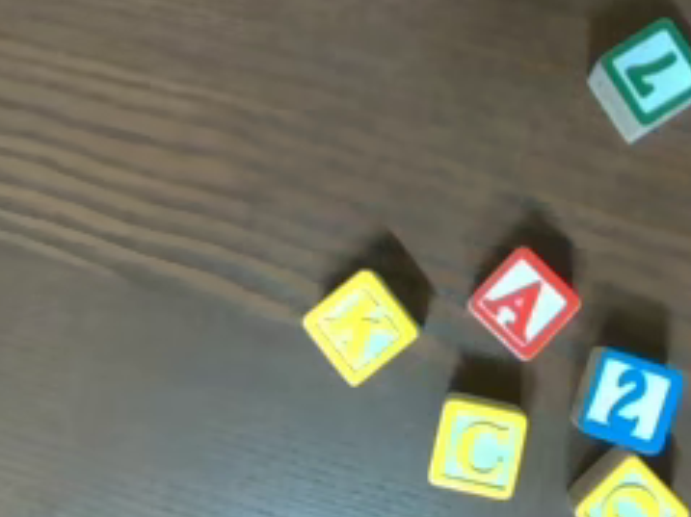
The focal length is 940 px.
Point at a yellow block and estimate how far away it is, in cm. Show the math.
Pixel: (475, 460)
Edges: (468, 493), (488, 403)
Span in the image = √((488 - 468)² + (493 - 403)²) = 92 px
True span ≈ 3.2 cm
Distance from the camera = focal length · true span / span in the image = 940 · 3.2 / 92 = 32.7 cm
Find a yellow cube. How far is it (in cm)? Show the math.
Pixel: (359, 327)
Edges: (327, 353), (395, 299)
Span in the image = √((395 - 327)² + (353 - 299)²) = 87 px
True span ≈ 3.0 cm
Distance from the camera = focal length · true span / span in the image = 940 · 3.0 / 87 = 32.4 cm
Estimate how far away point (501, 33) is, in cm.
36.3
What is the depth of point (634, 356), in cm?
35.4
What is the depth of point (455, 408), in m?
0.325
